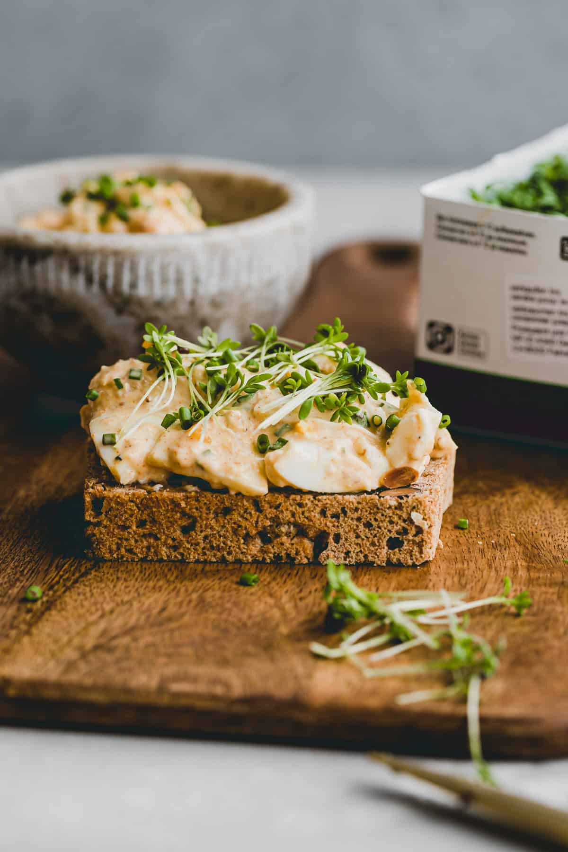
Who's closer to the camera, the brown bread slice @ x=266, y=521 or the white sprout stem @ x=474, y=718? the white sprout stem
